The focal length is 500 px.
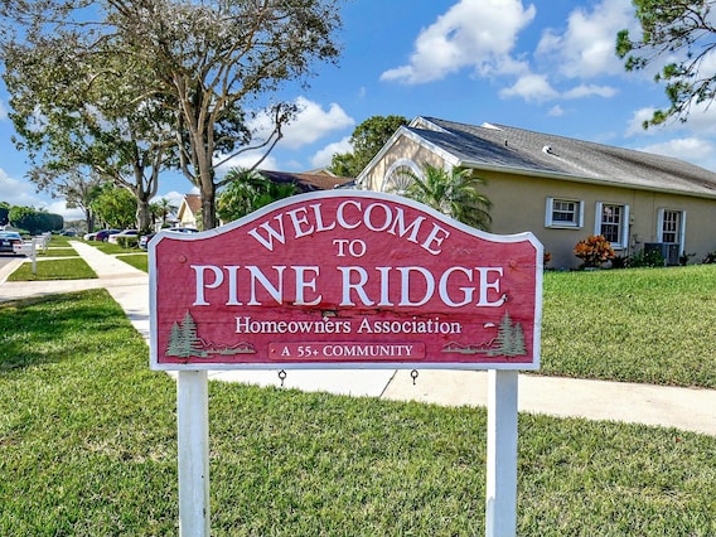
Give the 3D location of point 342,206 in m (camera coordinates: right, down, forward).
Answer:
(-0.06, -0.25, 2.01)

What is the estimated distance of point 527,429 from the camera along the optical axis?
358 cm

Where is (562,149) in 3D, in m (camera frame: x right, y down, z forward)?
(7.10, -4.12, 17.18)

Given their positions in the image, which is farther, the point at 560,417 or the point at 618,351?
the point at 618,351

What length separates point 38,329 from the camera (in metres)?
6.94

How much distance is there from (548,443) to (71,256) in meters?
25.5

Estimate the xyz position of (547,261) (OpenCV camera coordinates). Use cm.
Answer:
(528, -19, 1381)

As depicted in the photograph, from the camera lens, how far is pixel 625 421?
373 cm

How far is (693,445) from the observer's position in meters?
3.28

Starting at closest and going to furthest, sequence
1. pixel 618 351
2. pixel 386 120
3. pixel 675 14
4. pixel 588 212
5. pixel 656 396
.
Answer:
pixel 656 396
pixel 618 351
pixel 675 14
pixel 588 212
pixel 386 120

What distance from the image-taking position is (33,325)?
7193 mm

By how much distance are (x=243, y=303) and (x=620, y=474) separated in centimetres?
248

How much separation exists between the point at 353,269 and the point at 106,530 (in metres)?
1.83

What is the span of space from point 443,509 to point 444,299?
1.34 m

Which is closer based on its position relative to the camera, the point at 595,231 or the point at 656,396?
the point at 656,396

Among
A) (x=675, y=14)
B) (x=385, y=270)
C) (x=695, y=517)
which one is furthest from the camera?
(x=675, y=14)

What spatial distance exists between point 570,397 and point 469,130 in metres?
13.2

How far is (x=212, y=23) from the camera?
15.5 meters

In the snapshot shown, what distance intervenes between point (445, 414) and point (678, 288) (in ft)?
23.1

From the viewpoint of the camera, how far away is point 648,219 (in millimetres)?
16223

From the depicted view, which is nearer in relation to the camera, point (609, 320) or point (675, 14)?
point (609, 320)

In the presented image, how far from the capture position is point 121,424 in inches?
146

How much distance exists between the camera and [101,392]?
435 centimetres
